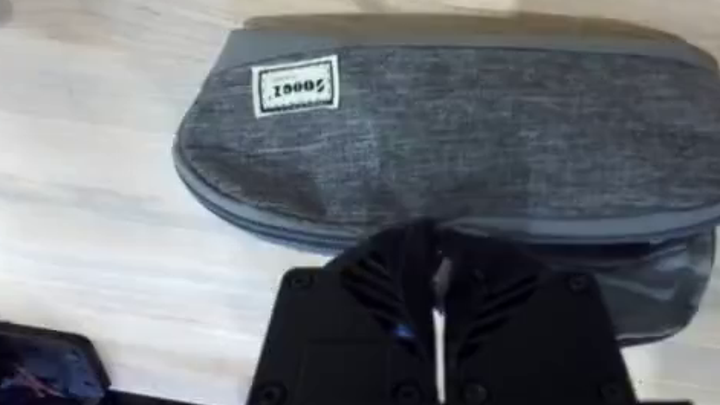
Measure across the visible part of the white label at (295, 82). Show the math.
Actual span ~ 2.0 cm
Endpoints: (293, 62), (299, 111)
Span in the image = sqrt((299 - 293)**2 + (111 - 62)**2) = 49 px
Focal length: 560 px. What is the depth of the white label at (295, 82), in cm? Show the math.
Depth = focal length * actual span / span in the image = 560 * 2.0 / 49 = 22.9 cm
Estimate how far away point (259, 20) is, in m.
0.25
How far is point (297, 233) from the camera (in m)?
0.21
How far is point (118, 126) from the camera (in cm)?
29.9
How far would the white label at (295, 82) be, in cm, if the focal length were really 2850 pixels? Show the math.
Depth = focal length * actual span / span in the image = 2850 * 2.0 / 49 = 116.3 cm
